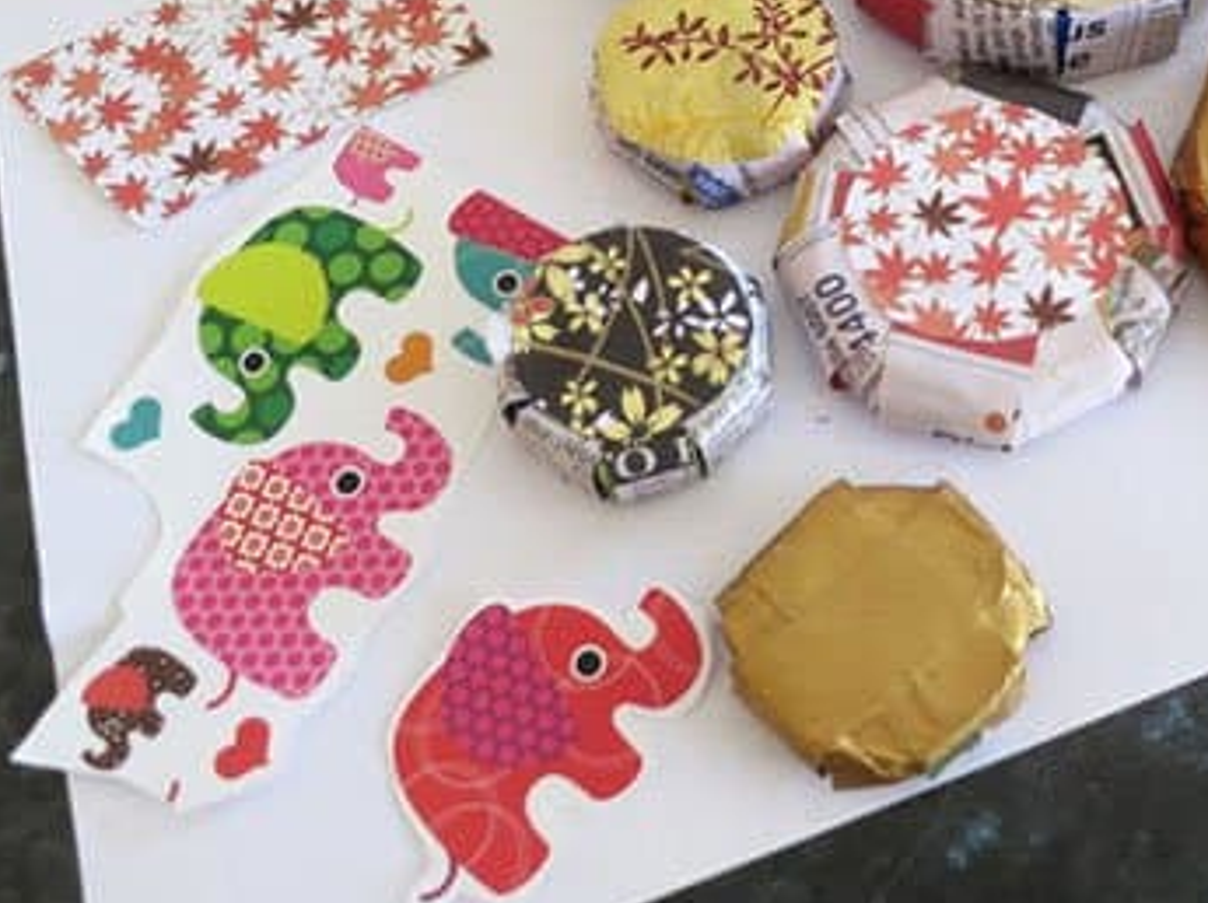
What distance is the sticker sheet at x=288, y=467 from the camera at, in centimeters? 47.9 centimeters
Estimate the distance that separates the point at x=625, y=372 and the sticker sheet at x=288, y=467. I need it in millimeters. 65 millimeters
